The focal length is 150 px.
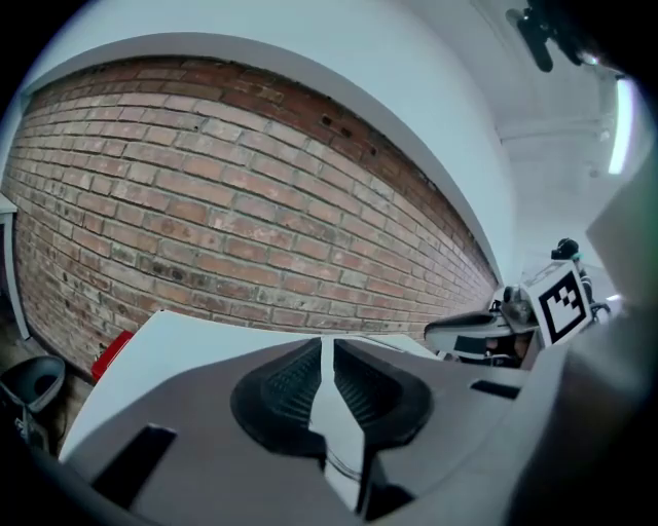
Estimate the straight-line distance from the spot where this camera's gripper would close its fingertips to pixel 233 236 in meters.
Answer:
0.392

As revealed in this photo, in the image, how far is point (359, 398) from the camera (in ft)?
0.236

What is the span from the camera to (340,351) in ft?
0.309

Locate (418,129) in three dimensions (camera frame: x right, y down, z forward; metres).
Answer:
(0.304, -0.449, 0.382)

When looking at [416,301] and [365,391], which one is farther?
[416,301]

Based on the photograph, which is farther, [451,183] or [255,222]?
[451,183]

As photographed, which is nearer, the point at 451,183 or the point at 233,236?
the point at 233,236

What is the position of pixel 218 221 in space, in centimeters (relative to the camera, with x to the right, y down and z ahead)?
(-28.8, -11.1, 35.3)

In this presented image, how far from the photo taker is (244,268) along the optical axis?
1.321ft

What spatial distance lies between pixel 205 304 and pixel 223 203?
289mm

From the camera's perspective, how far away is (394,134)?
0.418 m

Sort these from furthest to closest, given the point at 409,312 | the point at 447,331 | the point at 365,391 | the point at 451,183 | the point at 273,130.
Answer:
the point at 409,312 > the point at 451,183 > the point at 273,130 > the point at 447,331 > the point at 365,391

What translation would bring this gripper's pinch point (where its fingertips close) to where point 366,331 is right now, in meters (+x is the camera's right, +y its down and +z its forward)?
(0.162, 0.249, 0.538)

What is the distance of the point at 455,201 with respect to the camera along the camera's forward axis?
2.087 feet

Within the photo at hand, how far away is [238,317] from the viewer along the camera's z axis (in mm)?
419

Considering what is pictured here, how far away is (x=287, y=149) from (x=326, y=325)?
592 millimetres

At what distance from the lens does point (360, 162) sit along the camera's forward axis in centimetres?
47.7

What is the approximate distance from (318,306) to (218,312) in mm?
316

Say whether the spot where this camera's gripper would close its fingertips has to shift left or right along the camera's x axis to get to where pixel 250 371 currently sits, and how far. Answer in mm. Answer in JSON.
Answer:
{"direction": "left", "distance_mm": 44}

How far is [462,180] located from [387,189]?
405mm

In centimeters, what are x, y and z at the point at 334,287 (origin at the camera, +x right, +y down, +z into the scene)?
(2.2, 8.2, 53.0)

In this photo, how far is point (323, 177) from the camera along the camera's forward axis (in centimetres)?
44.0

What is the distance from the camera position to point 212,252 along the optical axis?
0.360m

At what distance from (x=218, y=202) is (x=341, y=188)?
1.193ft

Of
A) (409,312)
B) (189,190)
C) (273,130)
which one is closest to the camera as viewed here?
(189,190)

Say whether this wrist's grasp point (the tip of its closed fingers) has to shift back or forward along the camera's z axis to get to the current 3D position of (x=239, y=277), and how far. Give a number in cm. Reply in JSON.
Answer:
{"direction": "forward", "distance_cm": 29.1}

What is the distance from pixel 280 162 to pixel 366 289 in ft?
1.715
